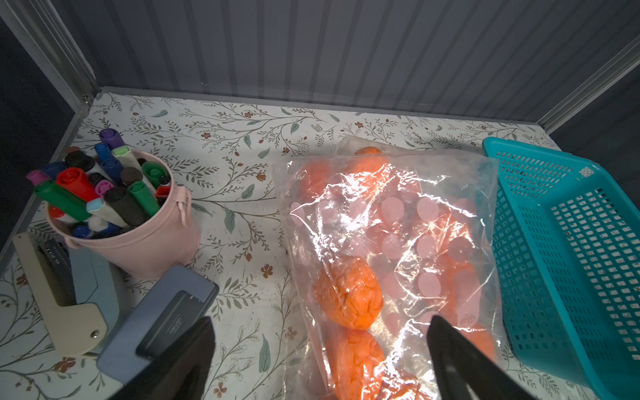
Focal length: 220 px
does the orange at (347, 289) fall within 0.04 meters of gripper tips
No
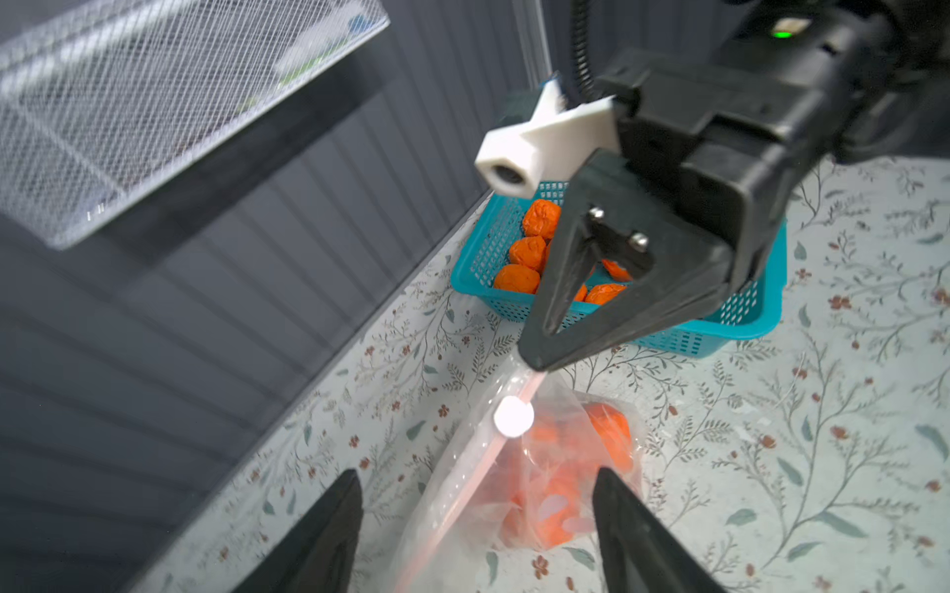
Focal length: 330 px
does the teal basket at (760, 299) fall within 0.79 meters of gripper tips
Yes
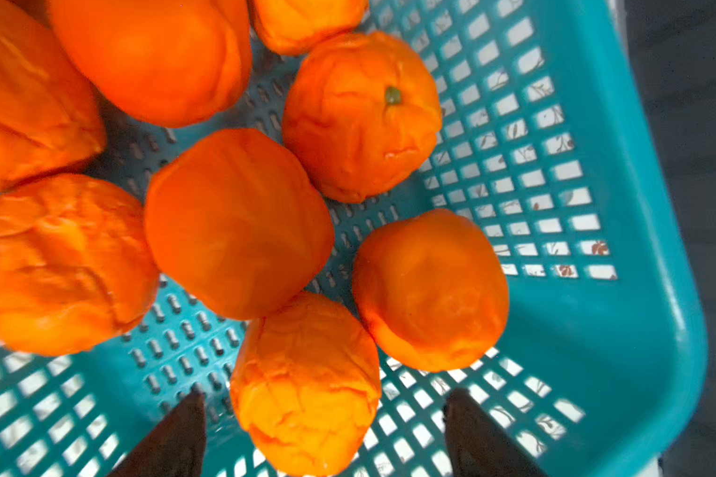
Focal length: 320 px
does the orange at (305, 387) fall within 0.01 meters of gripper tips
No
